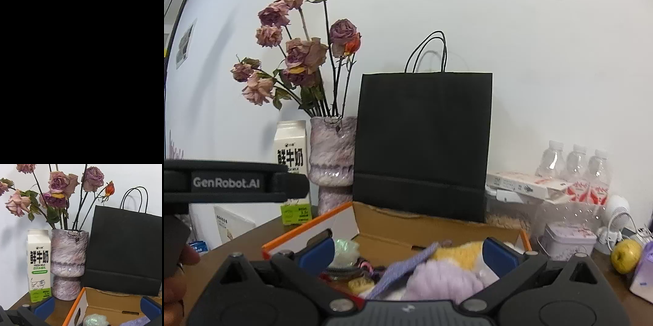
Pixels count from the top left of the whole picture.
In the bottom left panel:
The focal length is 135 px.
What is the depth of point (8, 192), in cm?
48.3
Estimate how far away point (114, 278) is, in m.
0.42
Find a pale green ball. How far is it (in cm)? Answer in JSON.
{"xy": [96, 323], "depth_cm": 27.8}
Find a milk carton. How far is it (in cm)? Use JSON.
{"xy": [38, 267], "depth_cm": 38.7}
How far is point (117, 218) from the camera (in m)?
0.39
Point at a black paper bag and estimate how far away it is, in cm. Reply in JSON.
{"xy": [127, 252], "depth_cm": 40.6}
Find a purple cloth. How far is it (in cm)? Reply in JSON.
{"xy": [134, 325], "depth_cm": 32.9}
